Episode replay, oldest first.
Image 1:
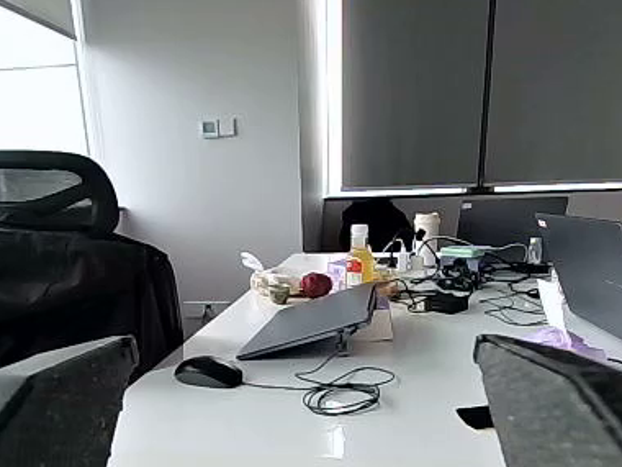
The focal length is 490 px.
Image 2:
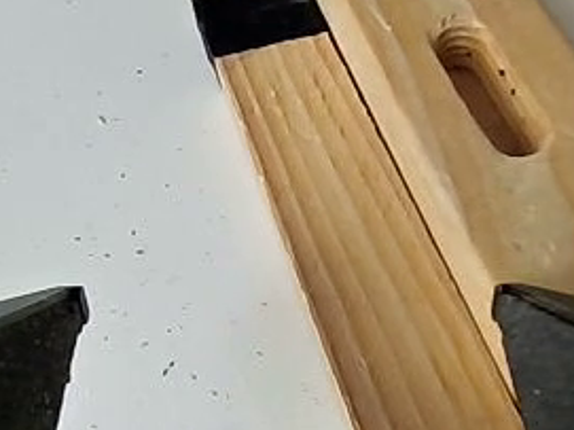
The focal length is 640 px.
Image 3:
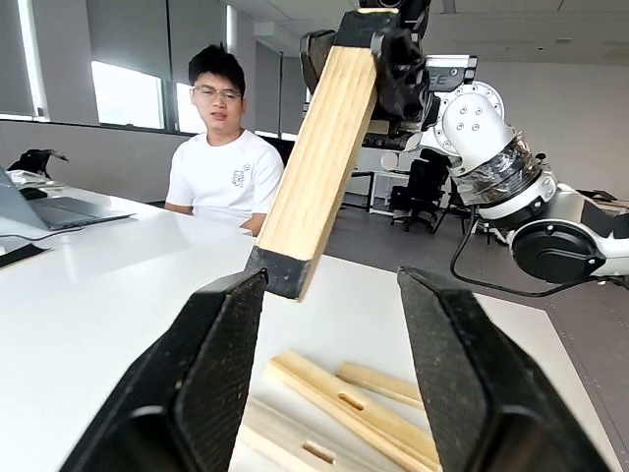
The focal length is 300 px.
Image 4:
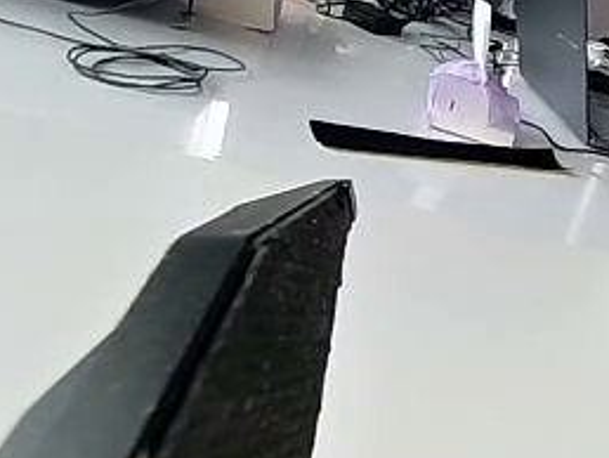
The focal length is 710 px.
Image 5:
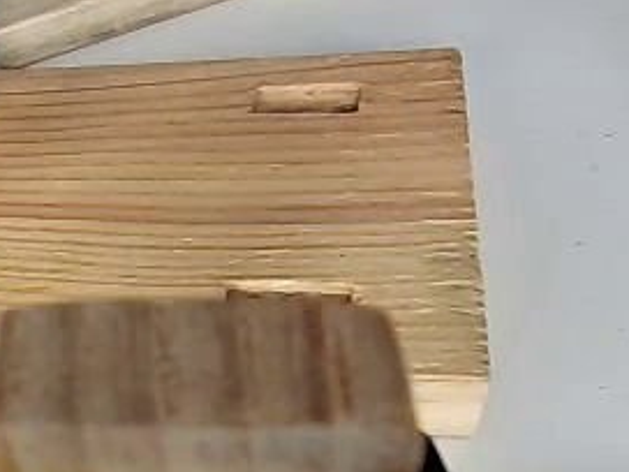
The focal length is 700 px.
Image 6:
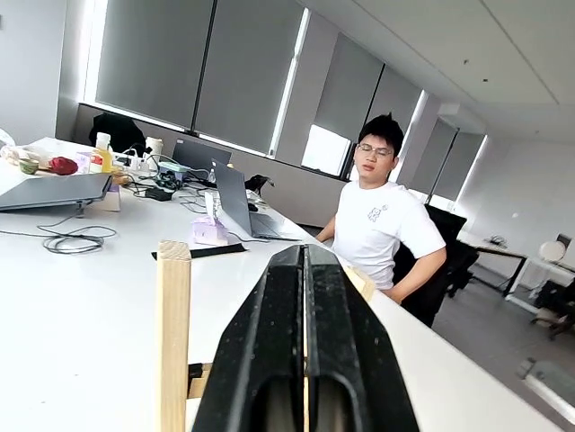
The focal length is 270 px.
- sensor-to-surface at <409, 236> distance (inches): 37
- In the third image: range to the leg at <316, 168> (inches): 6
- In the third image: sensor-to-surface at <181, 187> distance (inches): 42
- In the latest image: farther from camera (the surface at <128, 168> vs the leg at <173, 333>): surface at <128, 168>
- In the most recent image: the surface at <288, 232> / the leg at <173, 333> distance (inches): 34
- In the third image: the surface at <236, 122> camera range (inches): 39
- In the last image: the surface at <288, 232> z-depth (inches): 40
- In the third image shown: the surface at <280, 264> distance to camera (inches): 6
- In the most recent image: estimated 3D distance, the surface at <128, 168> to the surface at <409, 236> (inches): 45
